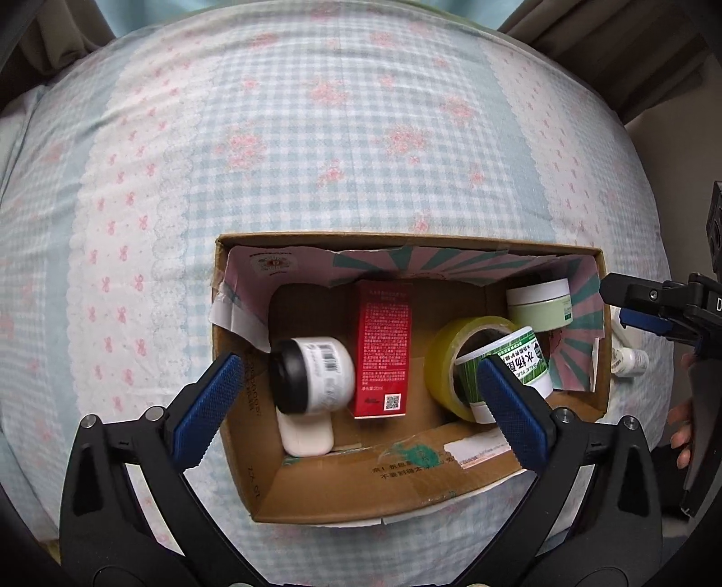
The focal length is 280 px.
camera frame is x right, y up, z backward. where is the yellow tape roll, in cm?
[7.7, -4.1, -21.8]
